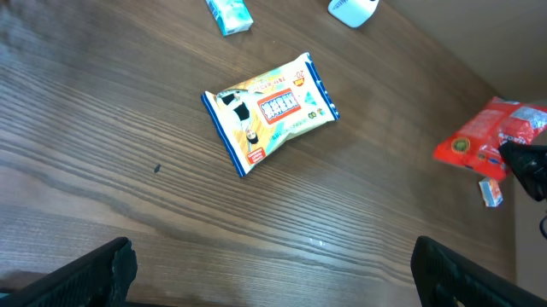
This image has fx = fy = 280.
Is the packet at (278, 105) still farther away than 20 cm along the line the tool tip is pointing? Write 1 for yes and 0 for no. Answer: 1
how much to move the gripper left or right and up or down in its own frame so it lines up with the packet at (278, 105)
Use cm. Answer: Right 0.6 cm, down 5.6 cm.
